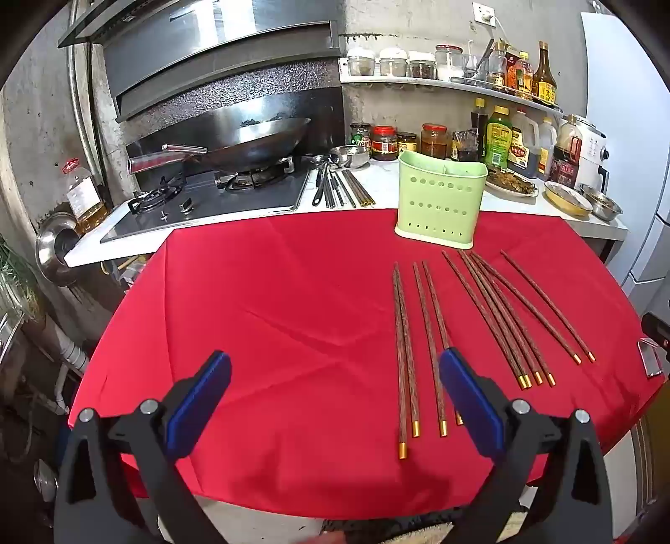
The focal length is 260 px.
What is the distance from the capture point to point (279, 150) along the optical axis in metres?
0.581

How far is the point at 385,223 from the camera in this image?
1.538ft

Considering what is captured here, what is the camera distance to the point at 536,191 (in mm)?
534

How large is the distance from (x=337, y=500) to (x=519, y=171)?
1055 millimetres

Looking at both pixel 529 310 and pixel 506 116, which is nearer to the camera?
pixel 529 310

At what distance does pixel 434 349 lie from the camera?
26.6 cm

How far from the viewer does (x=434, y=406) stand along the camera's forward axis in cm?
22.2

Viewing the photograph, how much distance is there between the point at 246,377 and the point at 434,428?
0.205m

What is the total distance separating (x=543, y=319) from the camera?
26.7cm

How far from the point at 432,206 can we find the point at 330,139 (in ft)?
1.932

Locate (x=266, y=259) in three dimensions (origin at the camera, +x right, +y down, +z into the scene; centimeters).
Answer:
(-11.3, -3.8, 41.7)

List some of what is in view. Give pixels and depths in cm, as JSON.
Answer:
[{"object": "pale green perforated utensil holder", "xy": [442, 197], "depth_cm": 35.9}, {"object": "red tablecloth", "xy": [293, 327], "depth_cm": 31.1}]

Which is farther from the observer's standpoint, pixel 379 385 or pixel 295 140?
pixel 295 140

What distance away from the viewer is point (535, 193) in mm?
530

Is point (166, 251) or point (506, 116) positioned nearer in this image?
point (166, 251)

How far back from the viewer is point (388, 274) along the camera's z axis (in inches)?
14.44

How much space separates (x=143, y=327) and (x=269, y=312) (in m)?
0.218

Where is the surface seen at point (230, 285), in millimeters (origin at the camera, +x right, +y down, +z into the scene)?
(-160, 6, 376)
